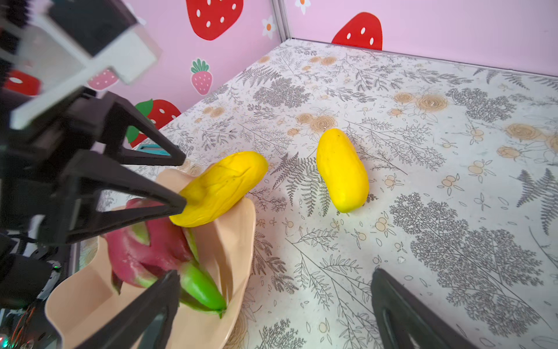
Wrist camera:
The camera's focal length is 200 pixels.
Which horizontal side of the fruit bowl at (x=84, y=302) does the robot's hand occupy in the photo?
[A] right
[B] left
A
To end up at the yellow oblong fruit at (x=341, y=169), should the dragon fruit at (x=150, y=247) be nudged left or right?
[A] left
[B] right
B
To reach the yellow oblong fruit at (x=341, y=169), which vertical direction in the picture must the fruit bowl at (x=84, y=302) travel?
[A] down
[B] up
B
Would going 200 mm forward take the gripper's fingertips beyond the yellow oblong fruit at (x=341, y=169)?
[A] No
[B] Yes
B
